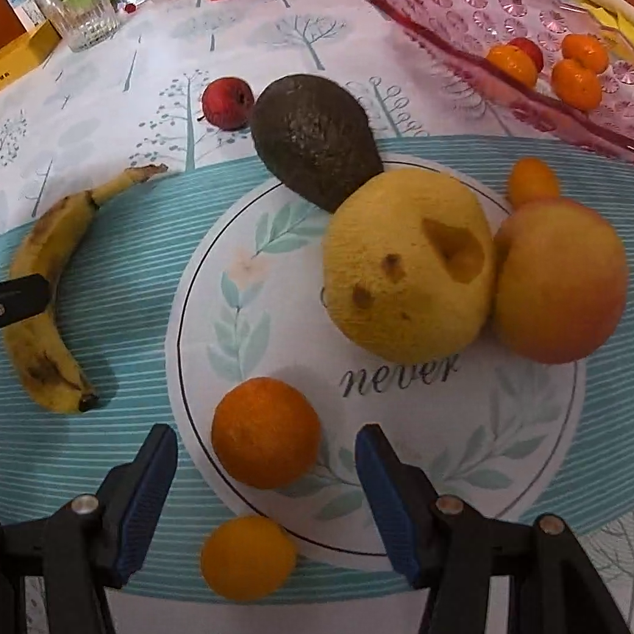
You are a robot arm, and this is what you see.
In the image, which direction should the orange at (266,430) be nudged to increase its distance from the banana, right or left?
right
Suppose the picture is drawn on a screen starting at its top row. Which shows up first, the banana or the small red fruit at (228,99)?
the small red fruit
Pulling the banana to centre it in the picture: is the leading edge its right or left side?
right
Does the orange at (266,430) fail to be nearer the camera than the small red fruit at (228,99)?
no
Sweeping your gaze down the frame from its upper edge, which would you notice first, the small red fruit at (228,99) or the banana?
the small red fruit
